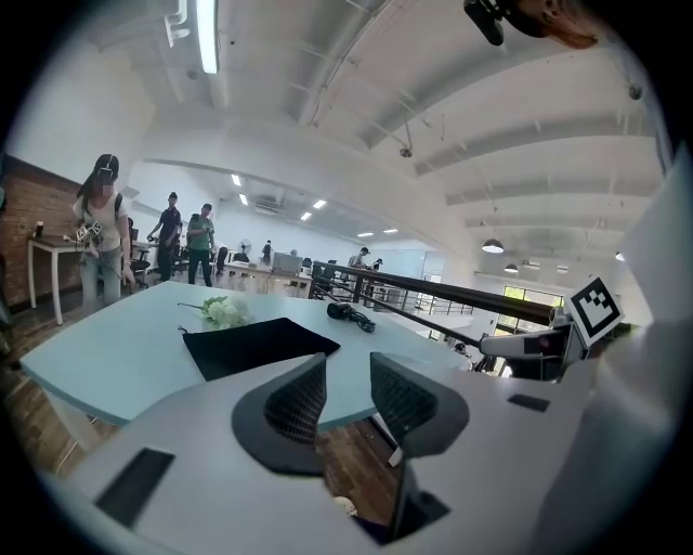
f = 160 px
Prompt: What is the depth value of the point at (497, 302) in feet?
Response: 1.8

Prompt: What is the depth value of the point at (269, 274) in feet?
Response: 6.6

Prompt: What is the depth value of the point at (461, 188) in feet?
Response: 11.2

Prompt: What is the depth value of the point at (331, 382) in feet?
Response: 1.0

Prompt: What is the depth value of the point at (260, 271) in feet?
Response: 6.5

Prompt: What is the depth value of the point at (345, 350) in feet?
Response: 1.5

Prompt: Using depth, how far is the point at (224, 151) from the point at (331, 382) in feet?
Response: 10.5

